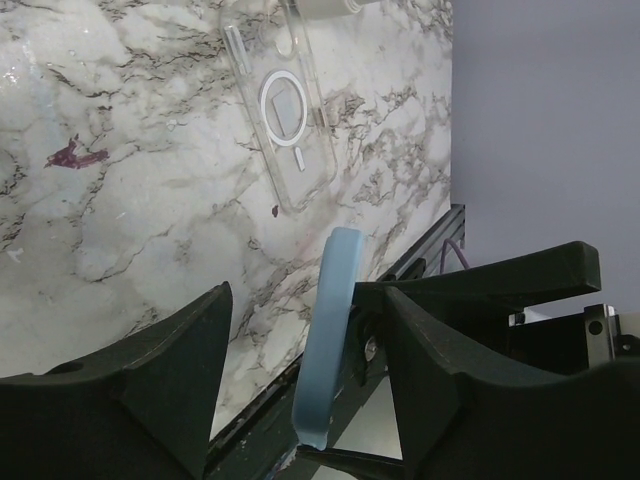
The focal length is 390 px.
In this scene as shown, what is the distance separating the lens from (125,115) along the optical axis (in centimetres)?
19.9

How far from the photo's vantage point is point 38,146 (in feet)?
0.55

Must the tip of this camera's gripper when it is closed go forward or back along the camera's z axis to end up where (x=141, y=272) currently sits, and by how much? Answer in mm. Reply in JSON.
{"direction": "forward", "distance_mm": 68}

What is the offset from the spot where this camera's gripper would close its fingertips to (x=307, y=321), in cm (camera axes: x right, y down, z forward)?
(-0.8, 5.2, 21.6)

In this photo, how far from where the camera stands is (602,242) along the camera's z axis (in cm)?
62.8

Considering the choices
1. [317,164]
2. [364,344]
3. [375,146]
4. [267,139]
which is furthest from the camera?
[364,344]

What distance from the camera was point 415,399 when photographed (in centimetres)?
9.1

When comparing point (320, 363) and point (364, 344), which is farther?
point (364, 344)

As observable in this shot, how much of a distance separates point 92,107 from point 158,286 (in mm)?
101

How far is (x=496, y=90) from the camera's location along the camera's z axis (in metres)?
0.62

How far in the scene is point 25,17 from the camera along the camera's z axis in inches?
6.27

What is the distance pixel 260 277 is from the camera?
0.990 feet

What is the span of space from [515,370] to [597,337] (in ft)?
0.40

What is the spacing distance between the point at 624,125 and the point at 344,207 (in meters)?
0.46

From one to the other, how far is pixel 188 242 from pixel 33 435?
0.648ft

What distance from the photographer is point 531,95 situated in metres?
0.60

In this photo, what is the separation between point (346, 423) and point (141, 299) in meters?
0.32

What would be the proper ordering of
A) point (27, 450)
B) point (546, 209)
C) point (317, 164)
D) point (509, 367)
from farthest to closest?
point (546, 209), point (317, 164), point (509, 367), point (27, 450)

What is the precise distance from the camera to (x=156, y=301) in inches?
8.98

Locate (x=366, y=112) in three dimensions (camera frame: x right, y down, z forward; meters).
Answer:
(0.044, -0.136, 0.403)

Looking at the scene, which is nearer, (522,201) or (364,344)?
(364,344)

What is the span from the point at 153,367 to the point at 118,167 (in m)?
0.15

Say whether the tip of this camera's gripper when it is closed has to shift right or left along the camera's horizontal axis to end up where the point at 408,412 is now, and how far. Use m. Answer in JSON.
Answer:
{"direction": "right", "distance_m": 0.028}

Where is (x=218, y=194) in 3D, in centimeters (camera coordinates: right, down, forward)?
(-6.9, -3.3, 25.6)

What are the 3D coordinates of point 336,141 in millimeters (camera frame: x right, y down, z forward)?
(12, -96, 365)

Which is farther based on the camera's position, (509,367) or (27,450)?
(509,367)

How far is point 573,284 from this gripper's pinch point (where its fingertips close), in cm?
10.9
